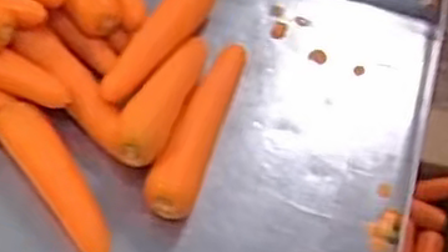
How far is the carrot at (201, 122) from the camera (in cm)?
71.0
